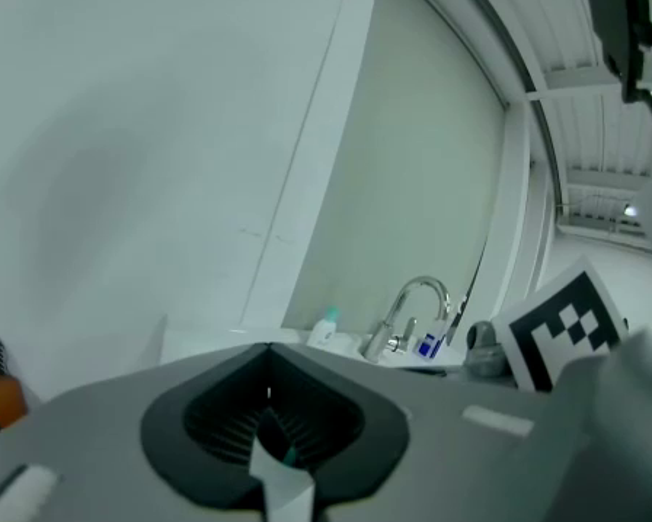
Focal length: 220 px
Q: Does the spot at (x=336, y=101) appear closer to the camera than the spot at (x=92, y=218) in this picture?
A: no
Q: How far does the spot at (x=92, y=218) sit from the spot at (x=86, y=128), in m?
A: roughly 0.159 m
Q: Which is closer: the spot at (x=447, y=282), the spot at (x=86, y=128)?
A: The spot at (x=86, y=128), it seems.
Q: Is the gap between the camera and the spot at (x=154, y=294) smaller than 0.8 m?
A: yes
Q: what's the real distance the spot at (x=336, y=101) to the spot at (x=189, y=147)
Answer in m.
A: They're about 0.335 m apart.
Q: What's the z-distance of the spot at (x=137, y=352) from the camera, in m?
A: Close to 0.319 m.
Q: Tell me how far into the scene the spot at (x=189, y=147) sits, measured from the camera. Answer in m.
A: Maybe 0.294 m.
